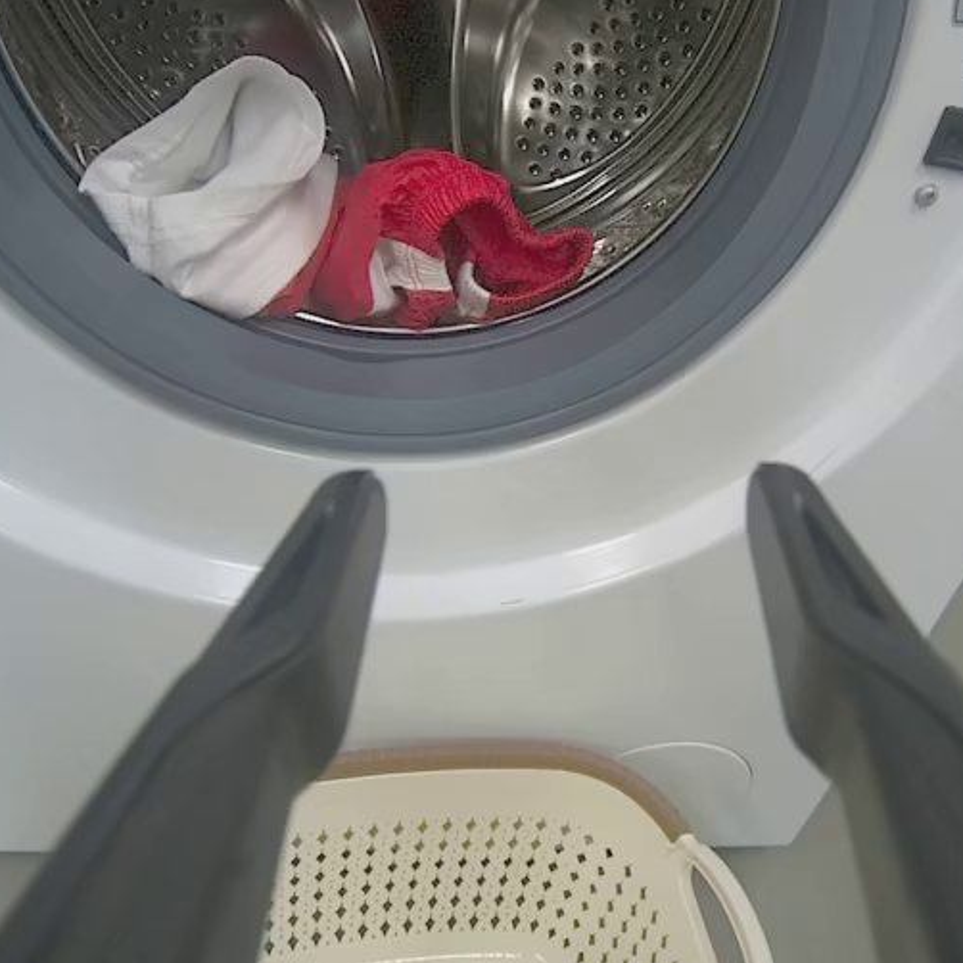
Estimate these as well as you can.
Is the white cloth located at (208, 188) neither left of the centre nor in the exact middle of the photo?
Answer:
no
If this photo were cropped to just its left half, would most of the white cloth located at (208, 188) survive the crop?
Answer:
yes
